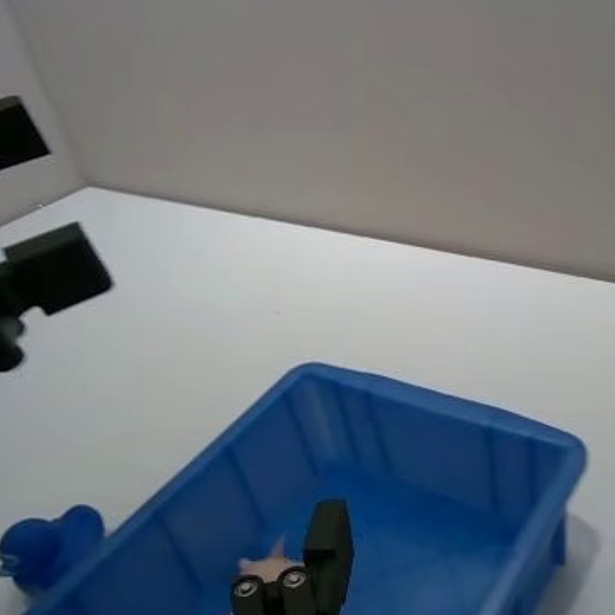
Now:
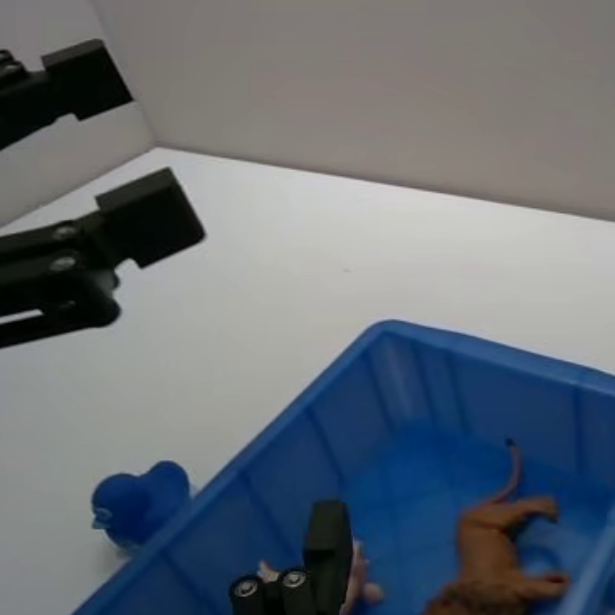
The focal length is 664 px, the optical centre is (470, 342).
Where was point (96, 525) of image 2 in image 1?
[2, 572]
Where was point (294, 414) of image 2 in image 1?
[213, 455]
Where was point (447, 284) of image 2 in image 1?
[373, 328]
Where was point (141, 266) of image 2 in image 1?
[48, 313]
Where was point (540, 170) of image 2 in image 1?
[465, 219]
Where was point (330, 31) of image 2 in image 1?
[263, 81]
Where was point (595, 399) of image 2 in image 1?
[505, 438]
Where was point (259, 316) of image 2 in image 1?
[184, 358]
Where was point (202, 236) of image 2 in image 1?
[110, 285]
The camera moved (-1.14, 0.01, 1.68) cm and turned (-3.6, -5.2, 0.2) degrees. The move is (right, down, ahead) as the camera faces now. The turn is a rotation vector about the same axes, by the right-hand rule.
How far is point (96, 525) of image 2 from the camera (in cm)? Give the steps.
In image 1: (2, 572)
Lens distortion: too large to triangulate
Estimated depth ≈ 34.4 cm
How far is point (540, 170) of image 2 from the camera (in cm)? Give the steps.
In image 1: (465, 219)
Lens distortion: small
Without the rotation = (465, 219) rotated by (3.6, 5.2, -0.2) degrees = (525, 175)
Disparity in x = 525 - 540 = -15 px
Pixels from centre = 525 - 470 = 55 px
Depth = (focal length * move right - pixels from centre * move ahead) / disparity = (664 * (-1.14) - 55 * 1.68) / (-15) = (-756.96 - 92.4) / (-15) = -849.36 / (-15) = 56.6 cm
